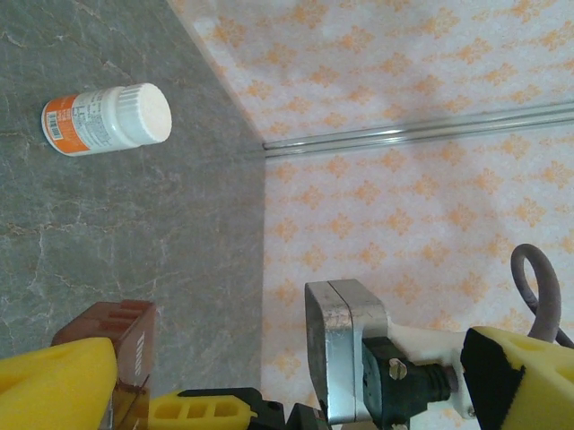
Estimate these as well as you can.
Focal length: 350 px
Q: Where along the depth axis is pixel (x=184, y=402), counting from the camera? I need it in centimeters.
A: ~15.4 centimeters
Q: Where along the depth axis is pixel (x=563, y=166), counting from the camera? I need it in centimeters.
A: ~69.8 centimeters
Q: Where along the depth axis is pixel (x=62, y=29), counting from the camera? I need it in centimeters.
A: ~27.7 centimeters
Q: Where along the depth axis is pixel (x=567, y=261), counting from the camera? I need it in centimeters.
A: ~65.1 centimeters
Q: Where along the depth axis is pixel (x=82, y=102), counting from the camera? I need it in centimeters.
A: ~24.2 centimeters
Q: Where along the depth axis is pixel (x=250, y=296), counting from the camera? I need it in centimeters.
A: ~63.9 centimeters
